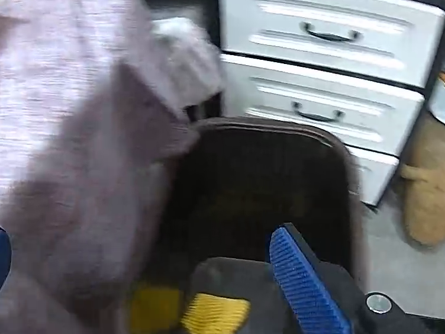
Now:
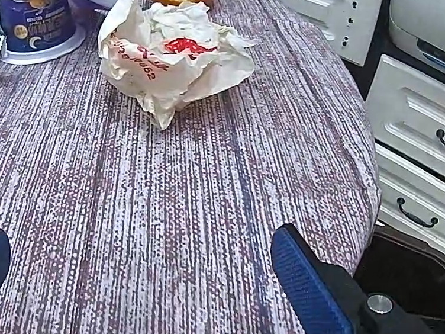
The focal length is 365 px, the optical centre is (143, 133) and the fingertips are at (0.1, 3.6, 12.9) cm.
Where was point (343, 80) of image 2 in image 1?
out of view
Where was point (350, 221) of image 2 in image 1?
[69, 83]
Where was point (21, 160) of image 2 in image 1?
out of view
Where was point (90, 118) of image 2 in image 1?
out of view
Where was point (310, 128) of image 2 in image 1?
[60, 33]
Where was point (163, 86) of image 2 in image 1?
out of view
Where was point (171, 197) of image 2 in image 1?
out of view
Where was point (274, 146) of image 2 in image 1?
[23, 54]
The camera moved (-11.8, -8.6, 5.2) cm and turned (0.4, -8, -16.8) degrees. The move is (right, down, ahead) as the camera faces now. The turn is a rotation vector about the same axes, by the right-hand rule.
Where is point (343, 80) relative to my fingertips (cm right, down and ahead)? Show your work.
Same point in image 1: out of view, so can't triangulate
Depth by eye ≈ 27.9 cm
Right of the camera ≈ 17.3 cm
Down from the camera ≈ -4.6 cm
Offset = (right, down, depth) - fingertips = (17.3, -4.6, 27.9) - (0.1, 3.6, 12.9) = (17.2, -8.2, 15.0) cm
Between the fingers? no
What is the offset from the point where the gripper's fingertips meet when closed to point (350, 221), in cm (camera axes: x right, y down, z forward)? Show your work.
Same point in image 1: (69, 83)
Lens distortion: too large to triangulate
Depth by eye ≈ 17.5 cm
Right of the camera ≈ 11.5 cm
Down from the camera ≈ 4.9 cm
Offset = (right, down, depth) - fingertips = (11.5, 4.9, 17.5) - (0.1, 3.6, 12.9) = (11.4, 1.3, 4.6) cm
Between the fingers? no
